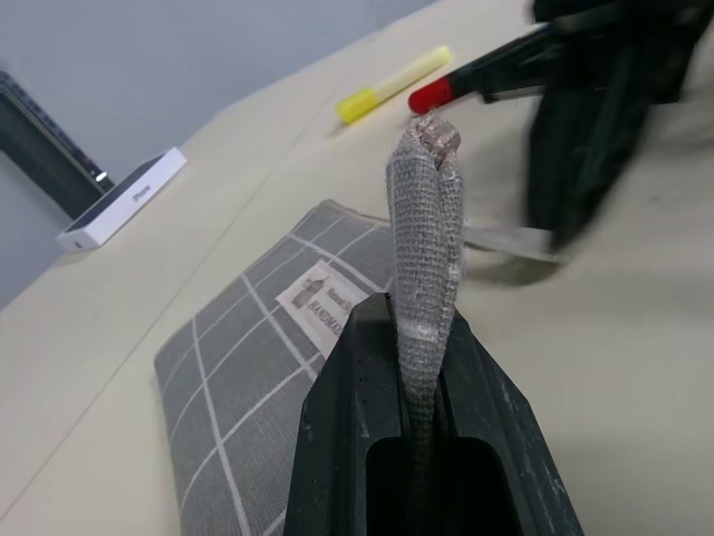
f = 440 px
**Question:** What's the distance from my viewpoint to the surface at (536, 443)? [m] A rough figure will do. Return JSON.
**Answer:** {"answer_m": 0.06}

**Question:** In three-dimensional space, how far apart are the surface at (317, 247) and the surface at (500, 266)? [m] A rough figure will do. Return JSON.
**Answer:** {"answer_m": 0.08}

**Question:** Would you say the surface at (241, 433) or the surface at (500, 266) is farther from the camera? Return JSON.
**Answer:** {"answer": "surface at (500, 266)"}

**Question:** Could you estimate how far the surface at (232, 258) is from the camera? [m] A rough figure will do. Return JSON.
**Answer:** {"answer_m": 0.30}

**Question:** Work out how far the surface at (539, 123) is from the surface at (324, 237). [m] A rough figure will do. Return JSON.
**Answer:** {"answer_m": 0.10}

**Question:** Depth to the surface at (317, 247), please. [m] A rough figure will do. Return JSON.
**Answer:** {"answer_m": 0.20}

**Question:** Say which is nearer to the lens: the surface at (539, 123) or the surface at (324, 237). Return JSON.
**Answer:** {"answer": "surface at (539, 123)"}

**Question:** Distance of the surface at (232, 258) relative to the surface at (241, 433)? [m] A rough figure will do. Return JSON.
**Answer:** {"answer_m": 0.18}

